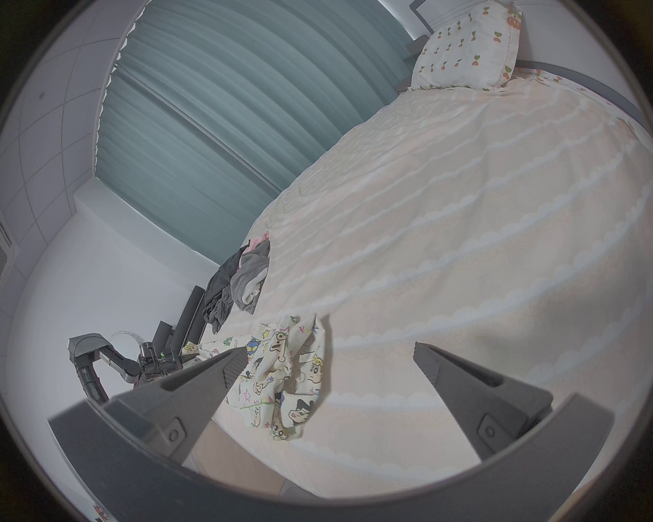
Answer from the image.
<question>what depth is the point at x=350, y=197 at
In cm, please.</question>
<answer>45.1 centimetres</answer>
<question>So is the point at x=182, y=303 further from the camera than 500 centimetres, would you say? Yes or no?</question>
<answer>no</answer>
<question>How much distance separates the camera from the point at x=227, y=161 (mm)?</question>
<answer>1362 millimetres</answer>
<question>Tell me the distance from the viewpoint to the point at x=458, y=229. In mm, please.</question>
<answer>197 millimetres</answer>
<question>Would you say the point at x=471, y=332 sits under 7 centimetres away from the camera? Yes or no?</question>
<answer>no</answer>
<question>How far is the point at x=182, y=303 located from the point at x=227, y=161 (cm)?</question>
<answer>188.0 centimetres</answer>
